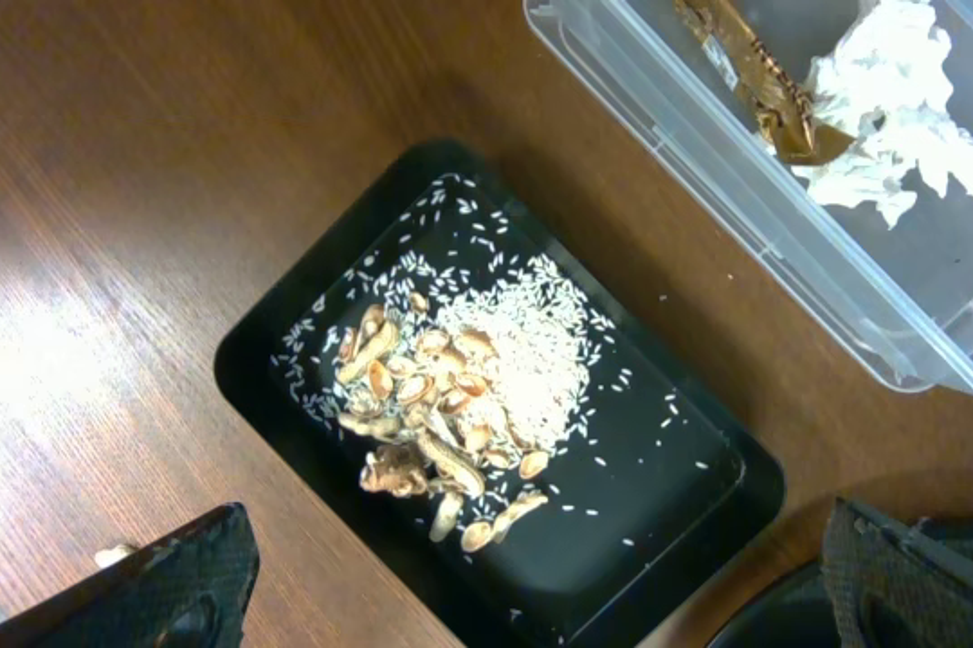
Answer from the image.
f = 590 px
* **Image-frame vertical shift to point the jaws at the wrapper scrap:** up
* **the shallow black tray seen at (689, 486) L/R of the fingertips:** right
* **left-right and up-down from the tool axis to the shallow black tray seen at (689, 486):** right by 8.4 cm, down by 16.0 cm
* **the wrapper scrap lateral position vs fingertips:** right by 11.0 cm
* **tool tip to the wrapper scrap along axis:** 25.2 cm
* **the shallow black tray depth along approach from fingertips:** 19.2 cm
